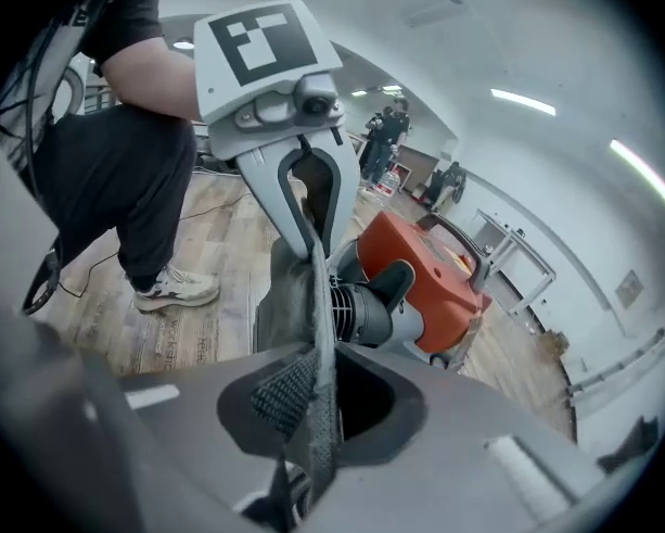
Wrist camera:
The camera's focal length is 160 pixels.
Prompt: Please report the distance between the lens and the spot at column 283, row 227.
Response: That's 4.9 inches.

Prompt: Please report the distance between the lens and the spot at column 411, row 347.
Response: That's 6.7 inches.

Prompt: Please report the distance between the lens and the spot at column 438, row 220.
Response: That's 9.6 inches.

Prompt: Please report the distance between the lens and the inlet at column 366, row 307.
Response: That's 5.6 inches.

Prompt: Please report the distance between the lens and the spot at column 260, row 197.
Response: That's 4.4 inches.

